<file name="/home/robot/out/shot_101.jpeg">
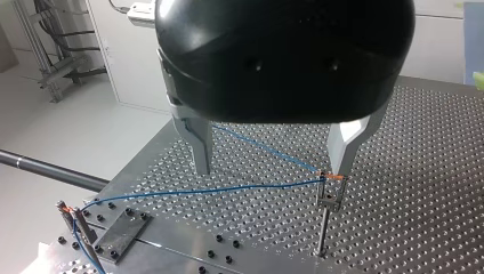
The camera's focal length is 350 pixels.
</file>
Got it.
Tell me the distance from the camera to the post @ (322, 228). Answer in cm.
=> 50.8 cm.
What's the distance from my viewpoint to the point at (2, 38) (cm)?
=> 258.6 cm.
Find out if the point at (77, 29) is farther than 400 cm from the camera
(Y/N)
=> N.
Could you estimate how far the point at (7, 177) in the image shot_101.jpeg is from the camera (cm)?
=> 180.9 cm.
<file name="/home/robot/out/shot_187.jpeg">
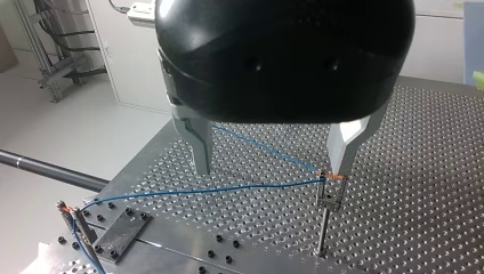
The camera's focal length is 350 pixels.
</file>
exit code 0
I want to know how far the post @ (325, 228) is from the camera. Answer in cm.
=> 50.6 cm.
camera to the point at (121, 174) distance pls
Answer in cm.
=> 69.3 cm.
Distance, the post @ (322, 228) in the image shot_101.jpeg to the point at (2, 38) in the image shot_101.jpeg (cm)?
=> 298.0 cm.
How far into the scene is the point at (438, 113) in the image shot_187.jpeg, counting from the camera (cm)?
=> 82.8 cm.
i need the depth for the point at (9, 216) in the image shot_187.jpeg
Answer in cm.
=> 160.6 cm.
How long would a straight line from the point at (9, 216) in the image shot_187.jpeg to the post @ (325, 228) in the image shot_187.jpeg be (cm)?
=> 164.3 cm.
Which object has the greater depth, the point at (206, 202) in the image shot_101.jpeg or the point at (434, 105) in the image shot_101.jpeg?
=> The point at (434, 105) in the image shot_101.jpeg.
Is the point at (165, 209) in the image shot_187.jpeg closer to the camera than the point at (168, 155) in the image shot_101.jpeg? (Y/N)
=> Y.
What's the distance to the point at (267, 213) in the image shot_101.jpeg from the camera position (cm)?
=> 60.3 cm.
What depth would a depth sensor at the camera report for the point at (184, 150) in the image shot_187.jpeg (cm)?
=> 74.8 cm.
